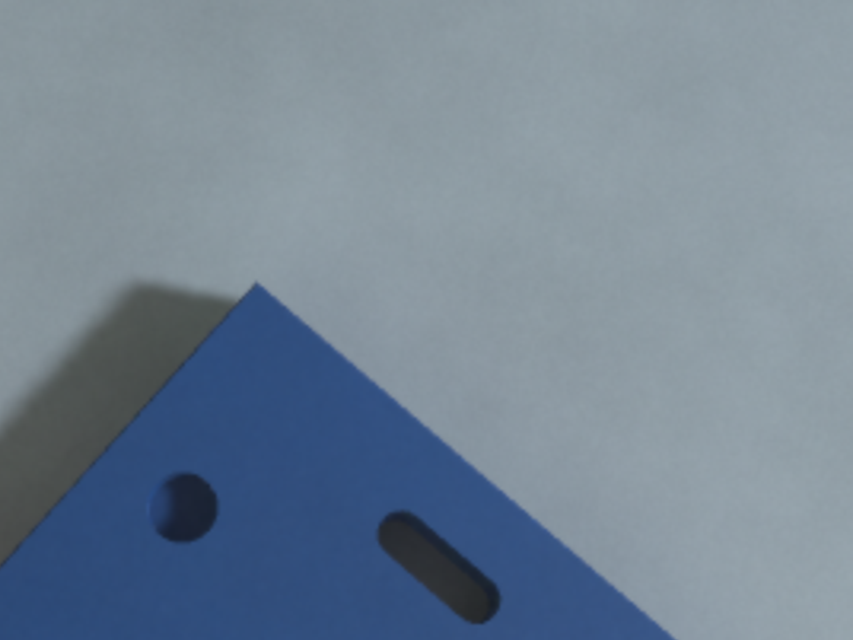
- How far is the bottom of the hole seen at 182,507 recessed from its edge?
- about 0.6 cm
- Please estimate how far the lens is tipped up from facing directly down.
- about 14 deg
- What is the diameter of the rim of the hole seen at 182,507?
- about 1.1 cm
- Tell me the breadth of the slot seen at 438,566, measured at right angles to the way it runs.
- about 0.8 cm
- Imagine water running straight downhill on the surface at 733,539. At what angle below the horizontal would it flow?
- about 0 deg
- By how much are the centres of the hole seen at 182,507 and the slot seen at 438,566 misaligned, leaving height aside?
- about 4.1 cm
